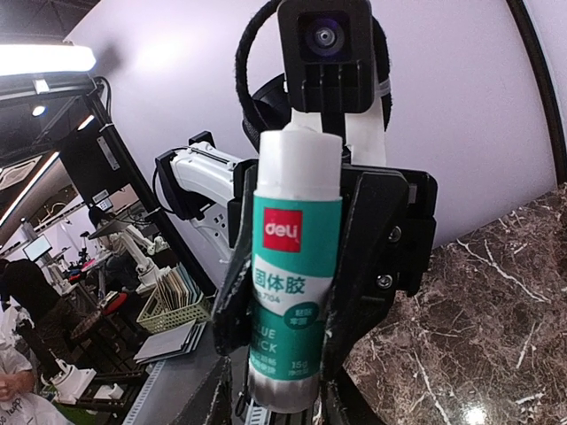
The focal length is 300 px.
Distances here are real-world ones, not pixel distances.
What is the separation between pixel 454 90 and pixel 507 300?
0.436m

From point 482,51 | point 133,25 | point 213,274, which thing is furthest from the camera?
point 213,274

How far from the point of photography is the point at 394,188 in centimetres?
11.0

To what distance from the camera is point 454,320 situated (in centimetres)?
43.3

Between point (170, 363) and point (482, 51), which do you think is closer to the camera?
point (482, 51)

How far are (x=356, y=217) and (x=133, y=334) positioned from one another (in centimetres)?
289.2

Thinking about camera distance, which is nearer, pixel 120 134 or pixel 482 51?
pixel 482 51

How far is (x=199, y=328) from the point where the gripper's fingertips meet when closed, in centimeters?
79.5

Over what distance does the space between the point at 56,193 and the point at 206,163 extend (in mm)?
4940

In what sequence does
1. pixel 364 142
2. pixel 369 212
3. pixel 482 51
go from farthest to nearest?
pixel 482 51 → pixel 364 142 → pixel 369 212

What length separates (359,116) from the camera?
0.437 feet

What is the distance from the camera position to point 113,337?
90.24 inches

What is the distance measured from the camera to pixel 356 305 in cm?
7.3

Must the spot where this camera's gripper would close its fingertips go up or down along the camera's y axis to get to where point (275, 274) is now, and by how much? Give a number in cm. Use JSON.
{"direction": "up", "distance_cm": 3.7}

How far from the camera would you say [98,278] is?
308.1 centimetres

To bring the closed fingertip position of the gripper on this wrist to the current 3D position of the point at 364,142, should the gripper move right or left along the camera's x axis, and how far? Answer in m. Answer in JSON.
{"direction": "right", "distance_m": 0.043}

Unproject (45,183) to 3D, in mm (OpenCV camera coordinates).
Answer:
(-3677, -470, 3900)

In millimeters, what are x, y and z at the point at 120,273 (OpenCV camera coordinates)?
(-1738, 677, 3084)

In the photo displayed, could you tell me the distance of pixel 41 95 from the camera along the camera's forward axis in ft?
1.498

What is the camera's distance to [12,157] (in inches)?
121.51

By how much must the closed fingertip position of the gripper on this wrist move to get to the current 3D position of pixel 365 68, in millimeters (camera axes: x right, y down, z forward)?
(34, -107, 9)

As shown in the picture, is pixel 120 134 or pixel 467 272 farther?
pixel 120 134

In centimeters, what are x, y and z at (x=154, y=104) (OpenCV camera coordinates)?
(-28.3, -25.6, 64.6)

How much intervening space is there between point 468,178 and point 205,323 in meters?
0.797

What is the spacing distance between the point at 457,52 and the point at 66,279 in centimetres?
355.9

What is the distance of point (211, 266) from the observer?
0.790m

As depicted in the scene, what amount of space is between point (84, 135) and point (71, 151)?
6.2 cm
